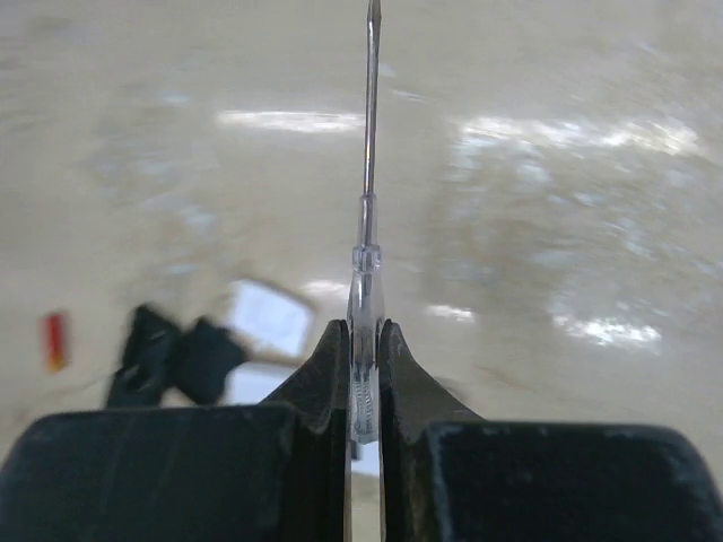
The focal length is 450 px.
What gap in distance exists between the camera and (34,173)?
29.5cm

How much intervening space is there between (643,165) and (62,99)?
33.1cm

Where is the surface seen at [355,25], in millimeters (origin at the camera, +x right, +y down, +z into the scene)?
(-7, -125, 218)

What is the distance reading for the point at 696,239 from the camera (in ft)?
0.639

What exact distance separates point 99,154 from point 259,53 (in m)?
0.126

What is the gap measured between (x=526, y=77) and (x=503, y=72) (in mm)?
11

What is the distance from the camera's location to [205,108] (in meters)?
0.250

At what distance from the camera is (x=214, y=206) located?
0.855 ft

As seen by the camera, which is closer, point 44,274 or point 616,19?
point 616,19

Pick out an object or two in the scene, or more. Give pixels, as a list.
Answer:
- screwdriver [368,169]

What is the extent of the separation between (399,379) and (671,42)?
192mm

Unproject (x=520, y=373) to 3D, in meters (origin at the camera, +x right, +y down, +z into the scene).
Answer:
(0.077, 0.049, 0.229)

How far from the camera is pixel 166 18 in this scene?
246mm

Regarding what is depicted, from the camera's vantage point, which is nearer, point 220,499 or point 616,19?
point 220,499

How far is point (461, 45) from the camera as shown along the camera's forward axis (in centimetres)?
20.6

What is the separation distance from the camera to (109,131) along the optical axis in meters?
0.271

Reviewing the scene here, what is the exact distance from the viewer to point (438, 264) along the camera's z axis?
230mm
